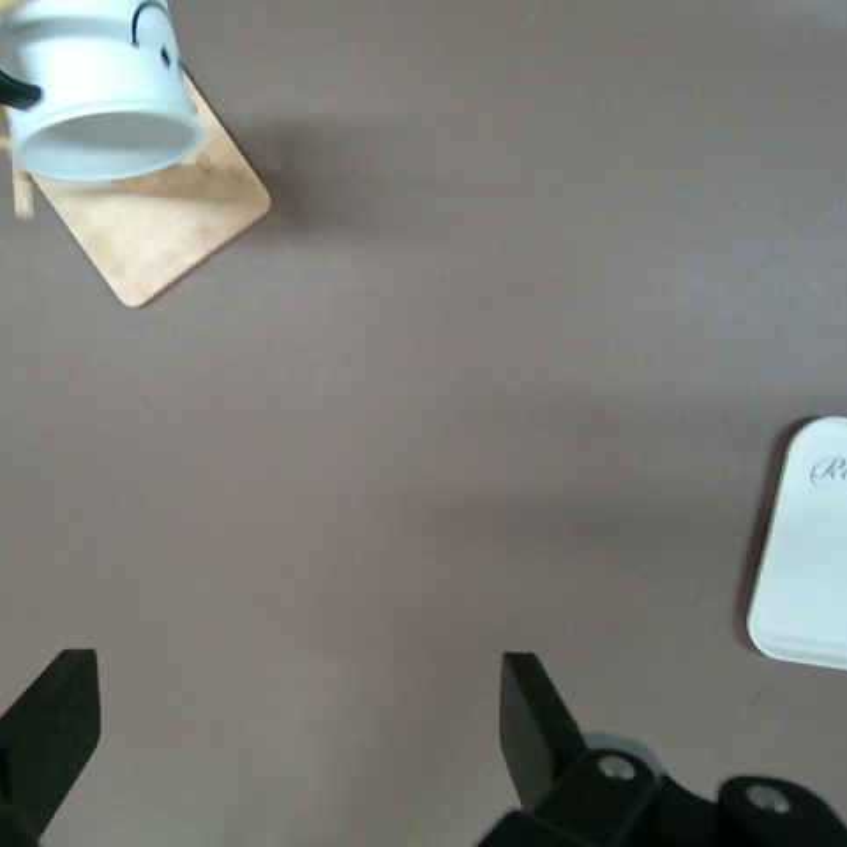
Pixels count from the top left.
If the end effector travels 40 cm straight along where it's pointed, does it stop short of the cup?
a: Yes
b: No
b

In the robot's wrist image, does the tool tip move up or down to aim at the cup?
a: down
b: up
b

Estimate the left/right move needed to align the gripper with the cup.
a: 10.5 cm to the left
b: 10.5 cm to the right
a

